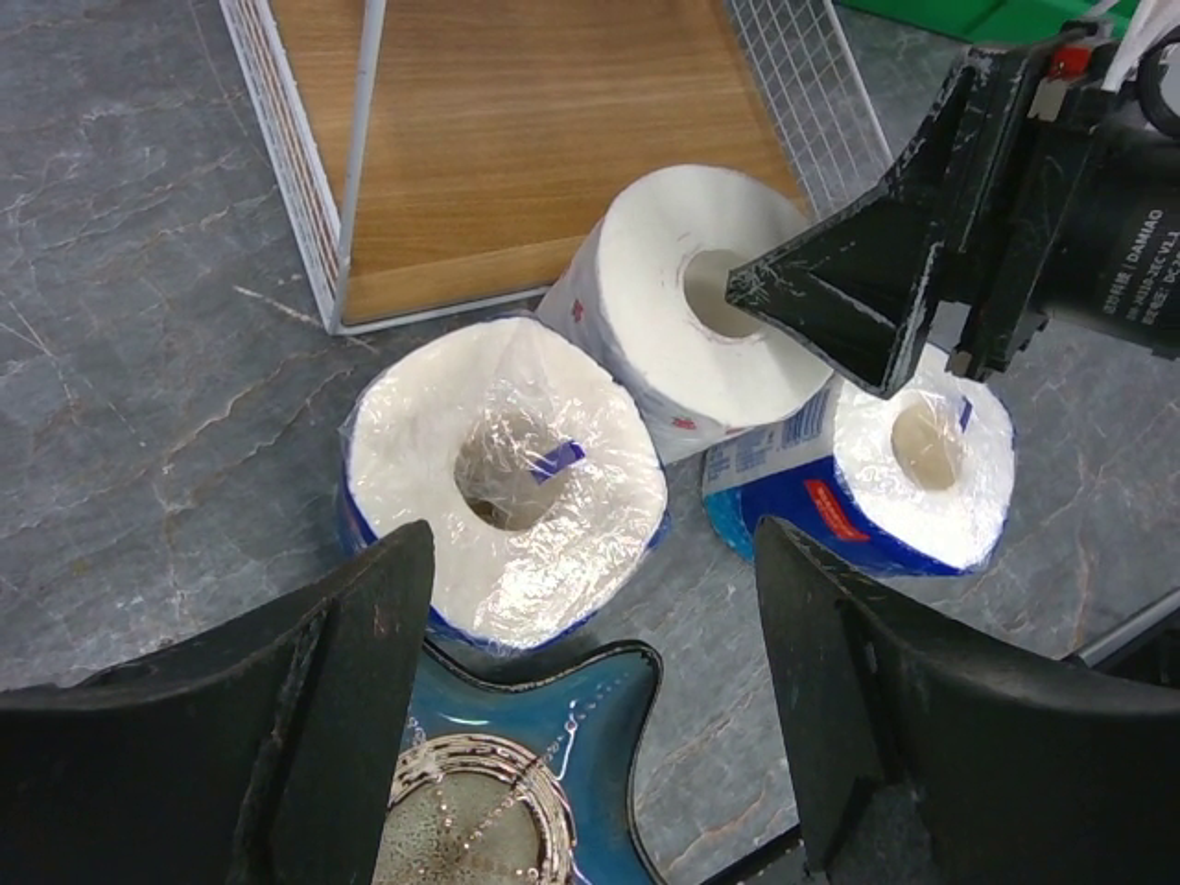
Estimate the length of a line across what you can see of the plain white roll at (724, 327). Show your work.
Real span: about 10.7 cm
Edge pixels: (614, 199), (795, 410)
Span in the image = sqrt((795 - 614)^2 + (410 - 199)^2) = 278 px
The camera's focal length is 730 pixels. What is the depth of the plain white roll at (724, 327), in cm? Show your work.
Distance from the camera = focal length * real span / span in the image = 730 * 10.7 / 278 = 28.1 cm
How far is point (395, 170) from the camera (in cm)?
35.2
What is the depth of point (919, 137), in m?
0.194
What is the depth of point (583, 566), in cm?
23.9
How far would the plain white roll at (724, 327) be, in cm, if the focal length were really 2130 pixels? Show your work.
Distance from the camera = focal length * real span / span in the image = 2130 * 10.7 / 278 = 82.0 cm
